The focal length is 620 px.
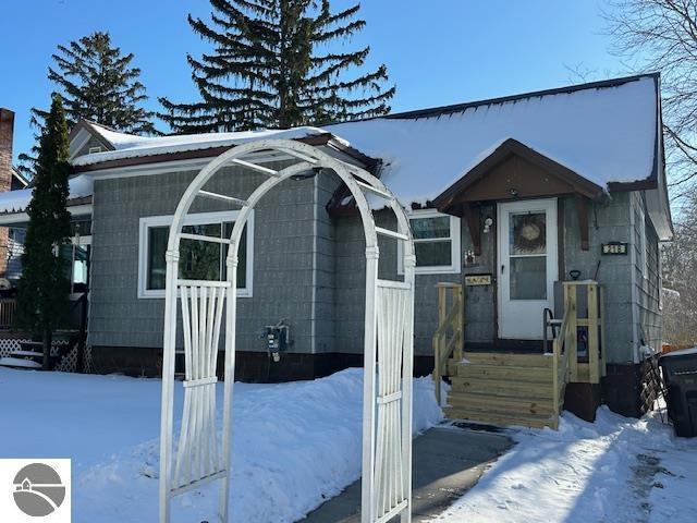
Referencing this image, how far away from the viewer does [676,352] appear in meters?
8.36

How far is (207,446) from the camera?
4.09 m

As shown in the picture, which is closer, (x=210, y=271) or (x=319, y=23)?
(x=210, y=271)

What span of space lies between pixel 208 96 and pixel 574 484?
25.1m

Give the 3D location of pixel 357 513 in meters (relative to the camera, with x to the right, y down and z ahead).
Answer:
(0.07, 1.87, 4.56)

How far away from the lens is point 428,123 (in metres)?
11.7

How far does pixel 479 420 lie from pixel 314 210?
13.1 ft

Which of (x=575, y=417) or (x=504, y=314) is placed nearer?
(x=575, y=417)

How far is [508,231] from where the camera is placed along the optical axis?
30.1 ft

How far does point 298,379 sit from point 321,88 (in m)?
20.0

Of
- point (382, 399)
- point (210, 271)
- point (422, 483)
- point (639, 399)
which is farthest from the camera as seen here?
point (210, 271)

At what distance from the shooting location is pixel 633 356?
830 cm

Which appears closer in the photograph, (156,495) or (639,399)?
(156,495)

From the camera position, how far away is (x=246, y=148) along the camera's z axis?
3998mm

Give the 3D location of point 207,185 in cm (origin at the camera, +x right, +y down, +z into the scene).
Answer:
(-238, -128, 1040)

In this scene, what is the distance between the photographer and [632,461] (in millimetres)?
6402

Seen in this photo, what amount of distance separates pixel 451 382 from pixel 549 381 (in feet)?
4.32

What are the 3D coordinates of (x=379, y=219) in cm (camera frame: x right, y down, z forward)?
(51, -68, 1006)

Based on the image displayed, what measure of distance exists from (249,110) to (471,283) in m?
19.9

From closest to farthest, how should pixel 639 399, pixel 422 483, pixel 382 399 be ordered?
pixel 382 399 < pixel 422 483 < pixel 639 399

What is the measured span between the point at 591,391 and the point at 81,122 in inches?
431

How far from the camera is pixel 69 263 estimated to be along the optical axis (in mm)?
11953

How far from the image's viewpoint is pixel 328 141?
29.8 feet
